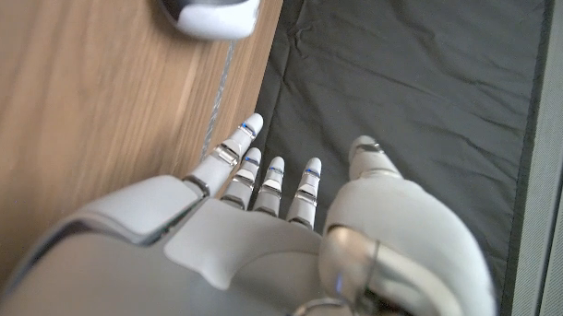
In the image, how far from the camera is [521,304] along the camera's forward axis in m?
0.566

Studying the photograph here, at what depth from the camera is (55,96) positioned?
9.2cm

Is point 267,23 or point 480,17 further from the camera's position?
point 480,17

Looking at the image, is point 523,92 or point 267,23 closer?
point 267,23

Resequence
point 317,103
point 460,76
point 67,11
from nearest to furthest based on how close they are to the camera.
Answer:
point 67,11
point 317,103
point 460,76

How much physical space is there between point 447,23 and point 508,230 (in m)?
0.595

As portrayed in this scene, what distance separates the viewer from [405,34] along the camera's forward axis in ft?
2.017

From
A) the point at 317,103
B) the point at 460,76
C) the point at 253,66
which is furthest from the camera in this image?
the point at 460,76

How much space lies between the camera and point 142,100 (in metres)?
0.143

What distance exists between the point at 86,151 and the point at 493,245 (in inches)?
34.69

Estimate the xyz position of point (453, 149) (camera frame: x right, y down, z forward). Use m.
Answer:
(0.498, -0.021, 0.592)

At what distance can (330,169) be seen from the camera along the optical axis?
1.805ft

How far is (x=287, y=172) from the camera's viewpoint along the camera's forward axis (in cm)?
53.9

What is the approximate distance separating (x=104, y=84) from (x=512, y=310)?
3.204 ft

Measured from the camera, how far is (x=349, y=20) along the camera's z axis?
59.8cm

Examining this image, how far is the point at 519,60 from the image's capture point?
64.8cm

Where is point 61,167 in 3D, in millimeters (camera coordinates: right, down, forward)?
(-107, 4, 100)

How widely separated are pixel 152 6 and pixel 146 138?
3.18 inches

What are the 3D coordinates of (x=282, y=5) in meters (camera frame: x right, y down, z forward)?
(0.004, -0.387, 0.579)

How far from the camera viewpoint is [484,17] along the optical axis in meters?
0.649

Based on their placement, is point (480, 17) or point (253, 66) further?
point (480, 17)

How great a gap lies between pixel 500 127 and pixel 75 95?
0.919m

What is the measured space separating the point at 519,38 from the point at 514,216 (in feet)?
1.694
